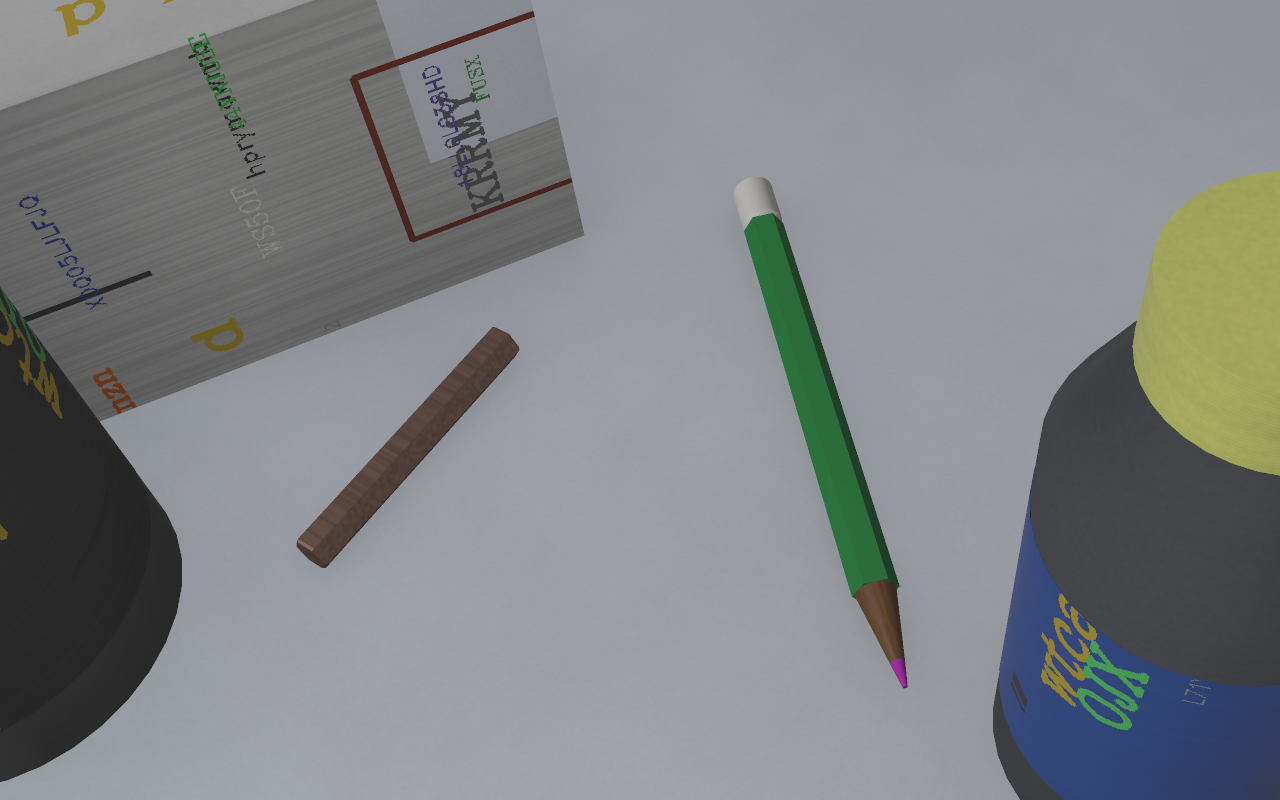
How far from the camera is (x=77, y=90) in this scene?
23.6cm

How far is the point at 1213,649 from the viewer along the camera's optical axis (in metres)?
0.157

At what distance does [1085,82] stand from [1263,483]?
0.635 ft

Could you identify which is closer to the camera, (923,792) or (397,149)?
(923,792)

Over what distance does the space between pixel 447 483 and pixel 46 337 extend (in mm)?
82

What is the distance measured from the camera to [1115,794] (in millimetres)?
195

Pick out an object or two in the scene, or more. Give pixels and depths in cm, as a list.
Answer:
- pencil (823, 420): 26.1 cm

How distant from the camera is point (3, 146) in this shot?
23.8 centimetres

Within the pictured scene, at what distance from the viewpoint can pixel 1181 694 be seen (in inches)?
6.57

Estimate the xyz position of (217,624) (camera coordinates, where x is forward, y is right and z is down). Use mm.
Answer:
(261, -78, 41)

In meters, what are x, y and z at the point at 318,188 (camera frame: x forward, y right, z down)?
(0.270, -0.061, -0.040)

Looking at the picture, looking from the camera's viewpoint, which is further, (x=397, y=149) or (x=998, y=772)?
(x=397, y=149)

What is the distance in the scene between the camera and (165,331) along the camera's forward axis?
0.924 ft

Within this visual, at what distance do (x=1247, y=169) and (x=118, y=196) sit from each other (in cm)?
22.5

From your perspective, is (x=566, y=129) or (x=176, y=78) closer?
(x=176, y=78)

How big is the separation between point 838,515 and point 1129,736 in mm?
78

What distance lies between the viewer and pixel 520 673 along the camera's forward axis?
247mm

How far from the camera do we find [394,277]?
295mm
